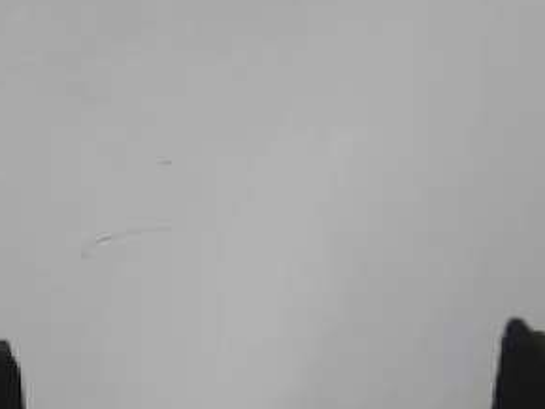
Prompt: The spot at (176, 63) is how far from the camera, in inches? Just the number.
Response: 17.5

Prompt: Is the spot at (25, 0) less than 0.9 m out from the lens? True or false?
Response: True.

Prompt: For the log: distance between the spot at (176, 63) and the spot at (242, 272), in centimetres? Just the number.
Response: 12.1

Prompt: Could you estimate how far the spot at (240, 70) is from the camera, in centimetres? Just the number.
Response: 44.1

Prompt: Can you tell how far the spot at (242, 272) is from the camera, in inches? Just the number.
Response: 15.0

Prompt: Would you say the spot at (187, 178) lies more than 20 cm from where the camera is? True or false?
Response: True.

